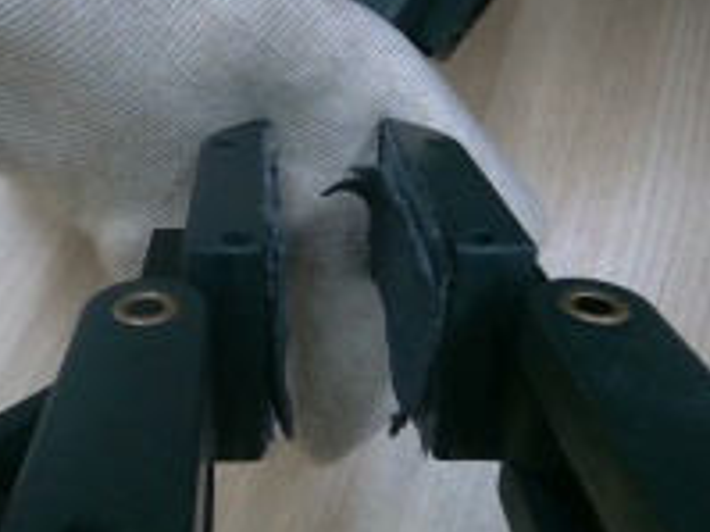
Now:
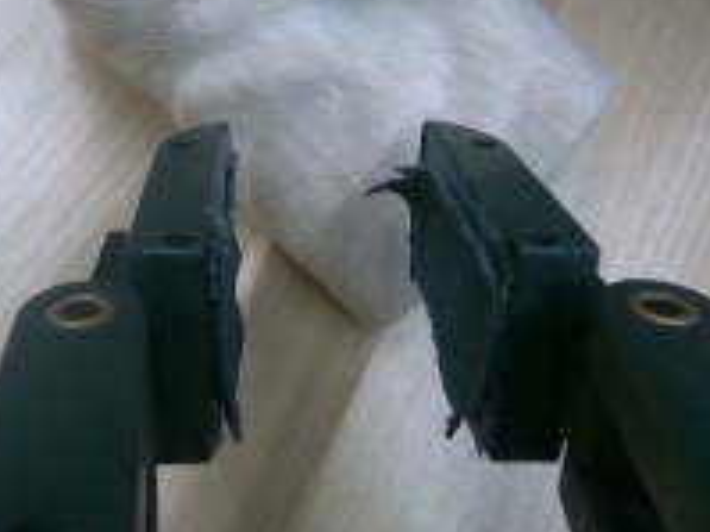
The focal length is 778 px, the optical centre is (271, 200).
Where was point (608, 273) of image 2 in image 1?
hidden
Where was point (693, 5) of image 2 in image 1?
[620, 79]
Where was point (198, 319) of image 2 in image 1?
on the gripper
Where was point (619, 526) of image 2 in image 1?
on the gripper
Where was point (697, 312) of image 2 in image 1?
on the gripper
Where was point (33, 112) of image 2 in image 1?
out of view
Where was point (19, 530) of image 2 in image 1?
on the gripper
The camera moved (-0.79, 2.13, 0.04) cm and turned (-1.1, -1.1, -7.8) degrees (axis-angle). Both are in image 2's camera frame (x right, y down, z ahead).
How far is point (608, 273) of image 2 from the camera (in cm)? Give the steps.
Same point in image 1: hidden, so can't triangulate
Depth by eye ≈ 13.1 cm
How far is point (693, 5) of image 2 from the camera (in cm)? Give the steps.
Same point in image 1: (620, 79)
Lens distortion: small
With the camera's turn undone = (620, 79) rotated by (1.1, 1.1, 7.8) degrees = (653, 113)
Shift in y = 113 - 5 = 108 px
Pixels from centre = 113 - 200 = -87 px
Depth = (focal length * move down - pixels from centre * move ahead) / shift = (778 * 2.13 - (-87) * 0.04) / 108 = (1657.14 - (-3.48)) / 108 = 1660.62 / 108 = 15.4 cm
